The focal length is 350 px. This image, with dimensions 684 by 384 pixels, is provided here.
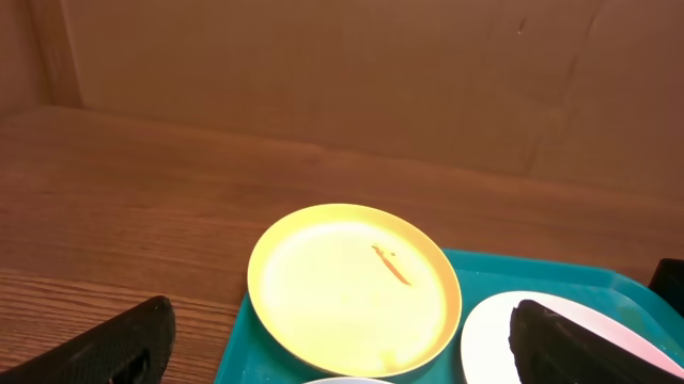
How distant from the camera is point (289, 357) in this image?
0.25 meters

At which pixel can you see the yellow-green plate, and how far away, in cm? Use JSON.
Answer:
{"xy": [353, 288], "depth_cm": 31.1}

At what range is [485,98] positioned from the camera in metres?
0.56

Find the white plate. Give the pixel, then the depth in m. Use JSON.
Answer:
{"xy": [492, 341], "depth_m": 0.283}

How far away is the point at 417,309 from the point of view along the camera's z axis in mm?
300

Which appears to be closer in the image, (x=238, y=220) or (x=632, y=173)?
(x=238, y=220)

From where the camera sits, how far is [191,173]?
46.7 centimetres

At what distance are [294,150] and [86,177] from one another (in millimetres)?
283

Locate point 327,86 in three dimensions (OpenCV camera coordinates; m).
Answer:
(-0.026, -0.173, 0.565)

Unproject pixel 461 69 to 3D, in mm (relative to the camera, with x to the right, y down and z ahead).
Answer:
(185, -194, 543)

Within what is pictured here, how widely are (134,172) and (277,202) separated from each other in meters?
0.20

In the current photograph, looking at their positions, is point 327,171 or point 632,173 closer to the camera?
point 327,171

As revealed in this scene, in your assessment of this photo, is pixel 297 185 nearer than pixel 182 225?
No

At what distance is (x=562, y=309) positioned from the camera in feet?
1.01

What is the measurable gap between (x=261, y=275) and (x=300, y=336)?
0.06 metres

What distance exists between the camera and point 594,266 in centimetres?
40.9

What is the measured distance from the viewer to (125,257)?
12.70 inches

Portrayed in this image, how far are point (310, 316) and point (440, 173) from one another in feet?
1.21

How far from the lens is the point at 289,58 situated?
54.6 centimetres
